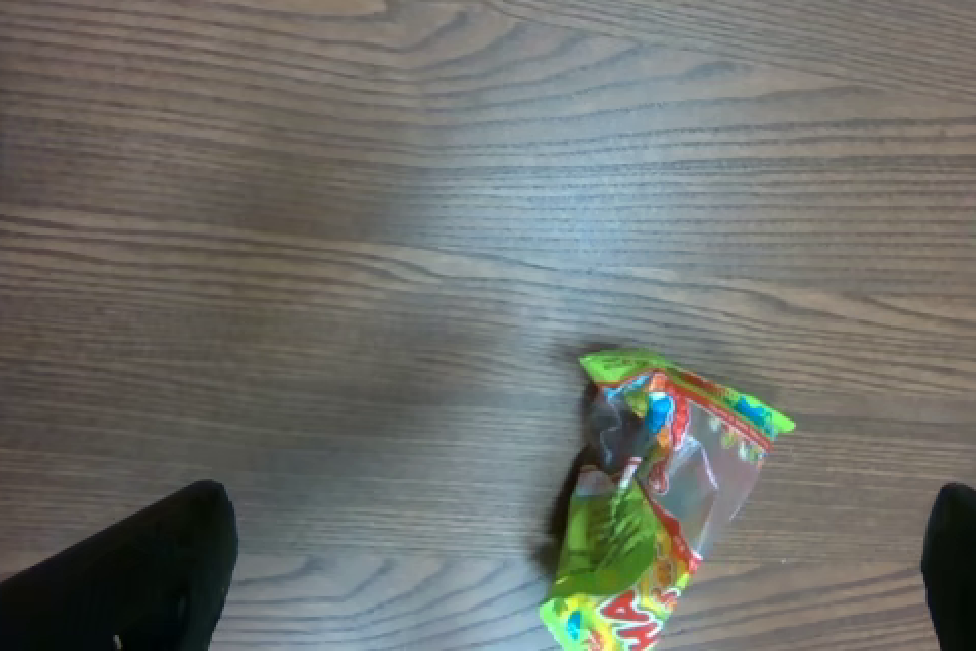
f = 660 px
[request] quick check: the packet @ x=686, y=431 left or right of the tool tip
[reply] right
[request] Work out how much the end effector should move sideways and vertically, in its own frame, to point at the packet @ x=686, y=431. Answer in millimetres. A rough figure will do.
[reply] right by 54 / down by 120
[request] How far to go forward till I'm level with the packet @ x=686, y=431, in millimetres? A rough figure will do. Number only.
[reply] 172
